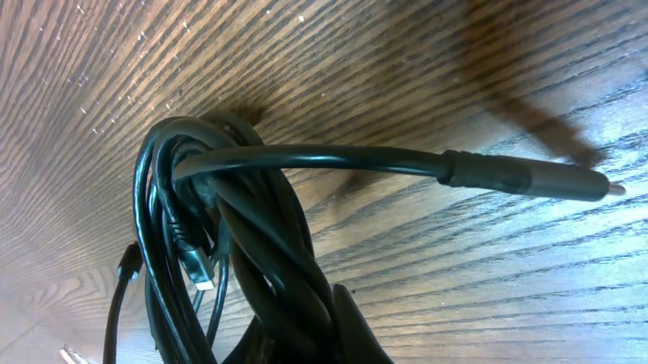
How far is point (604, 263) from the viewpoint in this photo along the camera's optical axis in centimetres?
9.1

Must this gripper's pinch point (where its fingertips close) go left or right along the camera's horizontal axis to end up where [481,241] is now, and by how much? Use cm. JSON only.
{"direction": "right", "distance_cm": 5.1}

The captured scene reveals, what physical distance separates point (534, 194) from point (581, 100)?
23mm

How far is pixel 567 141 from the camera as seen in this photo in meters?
0.078

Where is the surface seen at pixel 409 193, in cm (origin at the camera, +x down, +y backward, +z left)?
(0.4, -10.5, -2.8)

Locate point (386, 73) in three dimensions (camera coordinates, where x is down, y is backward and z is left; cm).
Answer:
(-2.8, -8.7, -1.7)

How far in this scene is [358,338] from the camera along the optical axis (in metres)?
0.063

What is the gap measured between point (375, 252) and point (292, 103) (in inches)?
2.53

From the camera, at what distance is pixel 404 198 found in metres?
0.107

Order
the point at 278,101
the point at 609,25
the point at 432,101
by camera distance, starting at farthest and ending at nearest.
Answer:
1. the point at 278,101
2. the point at 432,101
3. the point at 609,25

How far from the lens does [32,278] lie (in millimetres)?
427

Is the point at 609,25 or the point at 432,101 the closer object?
the point at 609,25

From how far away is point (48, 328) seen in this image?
0.626m

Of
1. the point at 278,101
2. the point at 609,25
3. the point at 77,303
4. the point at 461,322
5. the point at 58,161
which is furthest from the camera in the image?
the point at 77,303

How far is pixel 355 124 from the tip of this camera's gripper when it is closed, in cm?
5.3

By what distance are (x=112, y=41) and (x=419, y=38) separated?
0.113 meters

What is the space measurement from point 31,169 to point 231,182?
22.5 centimetres

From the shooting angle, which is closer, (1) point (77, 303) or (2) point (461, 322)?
(2) point (461, 322)

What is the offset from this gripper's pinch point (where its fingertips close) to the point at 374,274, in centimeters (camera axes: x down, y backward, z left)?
(0.4, -4.0, -2.2)

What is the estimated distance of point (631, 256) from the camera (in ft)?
0.285

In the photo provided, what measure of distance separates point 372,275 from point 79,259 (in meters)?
0.288

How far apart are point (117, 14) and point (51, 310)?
1.937 feet

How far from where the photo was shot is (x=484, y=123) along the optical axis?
0.275 feet

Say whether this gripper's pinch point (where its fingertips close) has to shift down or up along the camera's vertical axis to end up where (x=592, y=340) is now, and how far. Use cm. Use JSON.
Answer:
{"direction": "down", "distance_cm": 1.8}

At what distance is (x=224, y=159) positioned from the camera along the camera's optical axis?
7.8 cm

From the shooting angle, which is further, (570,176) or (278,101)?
(278,101)

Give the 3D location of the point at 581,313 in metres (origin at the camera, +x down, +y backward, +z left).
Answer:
(0.043, -0.103, -0.083)
